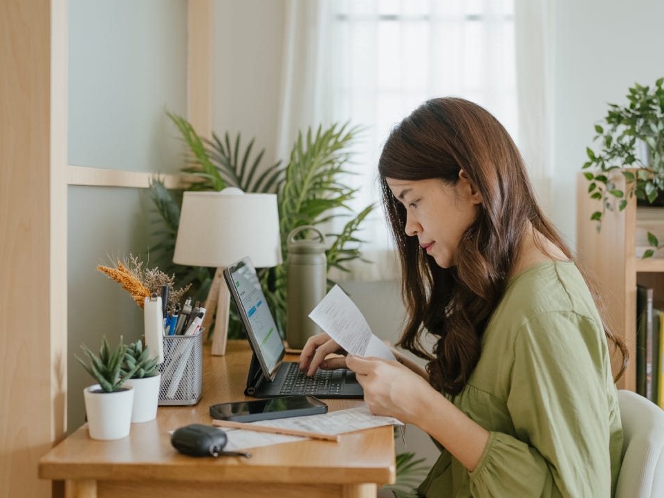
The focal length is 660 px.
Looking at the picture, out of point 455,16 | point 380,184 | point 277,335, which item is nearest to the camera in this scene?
point 380,184

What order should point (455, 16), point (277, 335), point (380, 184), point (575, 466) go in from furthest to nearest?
1. point (455, 16)
2. point (277, 335)
3. point (380, 184)
4. point (575, 466)

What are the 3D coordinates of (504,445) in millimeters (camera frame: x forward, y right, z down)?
(1091, 288, 328)

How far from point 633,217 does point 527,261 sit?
3.01 ft

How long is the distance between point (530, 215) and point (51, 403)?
0.97 meters

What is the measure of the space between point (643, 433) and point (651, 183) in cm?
103

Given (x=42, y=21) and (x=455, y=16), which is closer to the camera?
(x=42, y=21)

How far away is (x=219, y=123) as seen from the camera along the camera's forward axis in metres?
2.61

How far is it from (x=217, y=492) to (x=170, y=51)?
1.75 m

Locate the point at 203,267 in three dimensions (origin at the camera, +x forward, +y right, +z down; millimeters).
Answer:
(2291, -438, 62)

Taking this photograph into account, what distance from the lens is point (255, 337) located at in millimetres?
1479

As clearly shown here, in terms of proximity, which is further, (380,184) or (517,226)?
(380,184)

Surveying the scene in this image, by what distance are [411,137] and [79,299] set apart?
2.99 feet

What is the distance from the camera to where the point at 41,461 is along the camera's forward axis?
1.09 meters

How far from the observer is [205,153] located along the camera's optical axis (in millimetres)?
2266

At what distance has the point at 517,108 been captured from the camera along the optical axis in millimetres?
2445

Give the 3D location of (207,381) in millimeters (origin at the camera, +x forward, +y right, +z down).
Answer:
(1626, -301, 320)

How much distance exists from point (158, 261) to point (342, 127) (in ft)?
2.74

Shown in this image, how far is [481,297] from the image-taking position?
1.25 metres

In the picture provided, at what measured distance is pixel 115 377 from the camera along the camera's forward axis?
120 cm

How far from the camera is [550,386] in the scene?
3.46ft

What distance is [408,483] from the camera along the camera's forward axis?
7.87 ft
